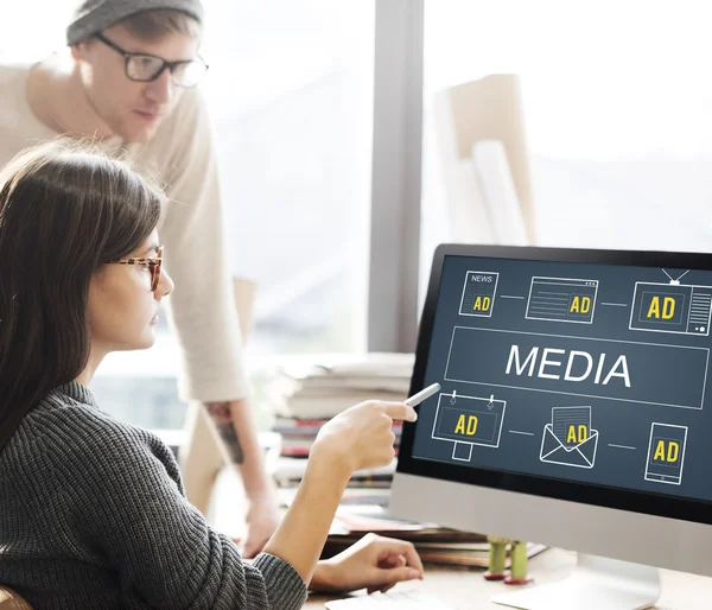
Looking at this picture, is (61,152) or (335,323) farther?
(335,323)

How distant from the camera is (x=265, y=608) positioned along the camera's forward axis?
1.06m

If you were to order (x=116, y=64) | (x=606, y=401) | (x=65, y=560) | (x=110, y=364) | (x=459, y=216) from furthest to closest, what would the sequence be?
(x=110, y=364)
(x=459, y=216)
(x=116, y=64)
(x=606, y=401)
(x=65, y=560)

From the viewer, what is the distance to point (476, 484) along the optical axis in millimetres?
1315

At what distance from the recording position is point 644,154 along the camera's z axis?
184 centimetres

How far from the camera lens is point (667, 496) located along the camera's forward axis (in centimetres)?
118

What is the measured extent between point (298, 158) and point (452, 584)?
125 centimetres

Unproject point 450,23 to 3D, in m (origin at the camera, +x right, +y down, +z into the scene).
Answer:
(0.21, -0.64, 2.13)

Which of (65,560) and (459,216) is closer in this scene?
(65,560)

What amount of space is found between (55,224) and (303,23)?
1.37 m

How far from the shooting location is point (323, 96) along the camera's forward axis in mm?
2312

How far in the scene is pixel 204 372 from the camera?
1.79 m

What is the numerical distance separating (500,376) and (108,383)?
133cm

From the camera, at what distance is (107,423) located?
1.03 metres

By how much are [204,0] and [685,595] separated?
5.50 ft

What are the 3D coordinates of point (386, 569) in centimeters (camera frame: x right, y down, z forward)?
(4, 39, 137)

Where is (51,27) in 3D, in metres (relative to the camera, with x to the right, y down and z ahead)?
(-0.70, -0.63, 2.14)

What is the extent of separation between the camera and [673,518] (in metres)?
1.17

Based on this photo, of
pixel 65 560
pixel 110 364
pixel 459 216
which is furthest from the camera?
pixel 110 364

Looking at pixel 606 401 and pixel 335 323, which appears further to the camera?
pixel 335 323

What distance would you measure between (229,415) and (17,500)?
0.81 m

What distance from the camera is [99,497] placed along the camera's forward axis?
3.25 feet

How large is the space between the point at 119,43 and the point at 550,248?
79cm
